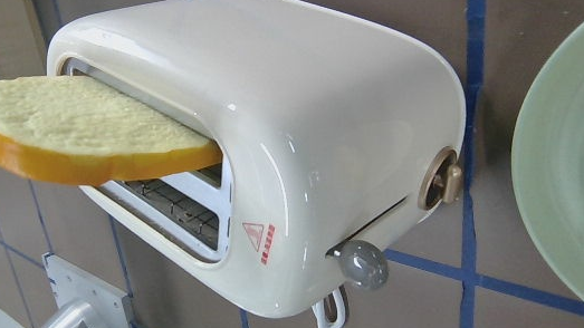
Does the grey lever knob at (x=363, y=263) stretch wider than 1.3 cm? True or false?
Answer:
true
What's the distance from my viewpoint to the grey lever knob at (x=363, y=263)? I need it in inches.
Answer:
9.0
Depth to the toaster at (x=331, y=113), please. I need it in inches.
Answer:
9.1
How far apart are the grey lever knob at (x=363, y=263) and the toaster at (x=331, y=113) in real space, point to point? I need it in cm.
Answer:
6.8
